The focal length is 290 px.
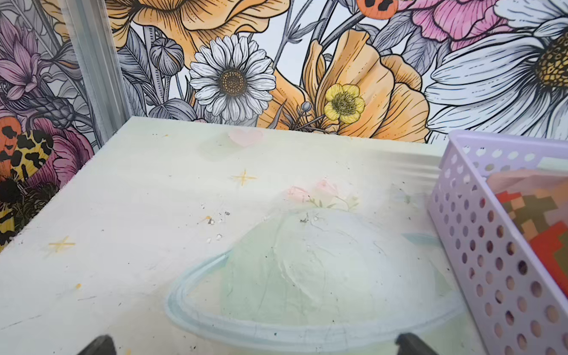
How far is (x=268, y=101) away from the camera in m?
0.444

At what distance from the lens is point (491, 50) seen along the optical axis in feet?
1.298

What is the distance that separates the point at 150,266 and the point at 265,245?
0.347ft

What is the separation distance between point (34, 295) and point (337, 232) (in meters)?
0.270

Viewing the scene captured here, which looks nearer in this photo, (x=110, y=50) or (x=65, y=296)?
(x=65, y=296)

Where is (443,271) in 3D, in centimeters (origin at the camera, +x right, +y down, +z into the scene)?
(14.3, 8.0, 27.2)

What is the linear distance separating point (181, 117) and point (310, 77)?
0.215 metres

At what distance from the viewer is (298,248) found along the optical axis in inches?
10.83

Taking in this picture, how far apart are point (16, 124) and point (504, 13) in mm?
570

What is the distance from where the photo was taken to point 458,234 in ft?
0.880

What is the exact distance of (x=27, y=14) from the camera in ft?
0.973

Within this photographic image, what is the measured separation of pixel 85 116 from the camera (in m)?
0.398

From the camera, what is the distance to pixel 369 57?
15.94 inches

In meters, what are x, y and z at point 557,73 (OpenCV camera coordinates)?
(0.347, -0.123, 0.410)

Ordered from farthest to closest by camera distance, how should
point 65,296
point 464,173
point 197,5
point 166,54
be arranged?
point 166,54 → point 197,5 → point 464,173 → point 65,296

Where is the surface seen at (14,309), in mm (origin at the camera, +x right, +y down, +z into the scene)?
(-208, 95, 199)

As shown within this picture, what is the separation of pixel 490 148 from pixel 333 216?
160 millimetres

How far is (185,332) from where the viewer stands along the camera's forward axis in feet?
0.667

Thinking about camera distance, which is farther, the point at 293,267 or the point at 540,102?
the point at 540,102

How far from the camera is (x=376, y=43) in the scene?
1.296 ft

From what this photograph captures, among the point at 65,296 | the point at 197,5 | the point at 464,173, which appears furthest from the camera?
the point at 197,5

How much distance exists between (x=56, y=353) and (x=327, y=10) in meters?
0.422
